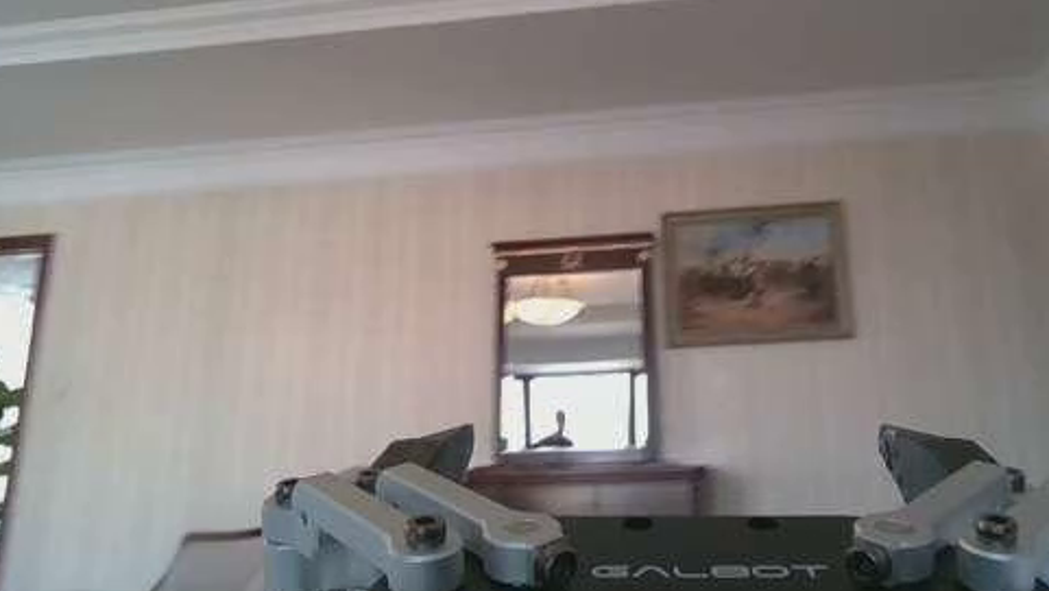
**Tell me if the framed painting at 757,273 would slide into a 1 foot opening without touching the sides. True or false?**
False.

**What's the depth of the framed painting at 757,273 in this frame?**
12.1 feet.

